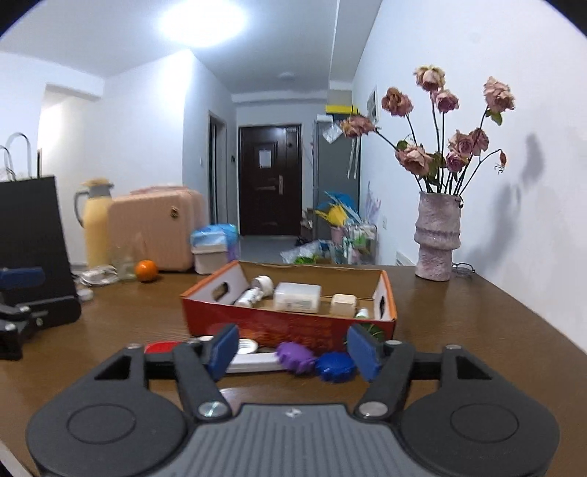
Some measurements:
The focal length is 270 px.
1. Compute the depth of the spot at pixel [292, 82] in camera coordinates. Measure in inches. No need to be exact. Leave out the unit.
144
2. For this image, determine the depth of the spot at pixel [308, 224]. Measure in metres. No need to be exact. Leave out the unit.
4.41
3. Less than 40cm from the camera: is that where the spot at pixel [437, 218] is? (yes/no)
No
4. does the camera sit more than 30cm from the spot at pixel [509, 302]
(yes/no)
Yes
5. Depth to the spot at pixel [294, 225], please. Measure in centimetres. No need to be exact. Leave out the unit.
505
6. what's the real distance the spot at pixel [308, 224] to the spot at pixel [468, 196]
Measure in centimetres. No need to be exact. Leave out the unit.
365
